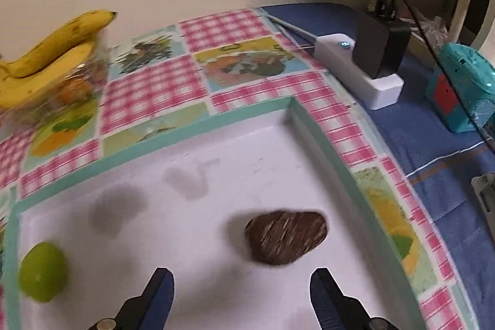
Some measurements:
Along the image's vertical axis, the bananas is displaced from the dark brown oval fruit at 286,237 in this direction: up.
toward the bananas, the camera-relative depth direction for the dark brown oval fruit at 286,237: farther
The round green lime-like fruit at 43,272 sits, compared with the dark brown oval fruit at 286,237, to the left in the photo.
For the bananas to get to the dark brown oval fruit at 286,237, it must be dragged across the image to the right.
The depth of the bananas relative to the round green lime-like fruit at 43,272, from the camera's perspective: farther.
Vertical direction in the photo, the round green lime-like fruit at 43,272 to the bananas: up.
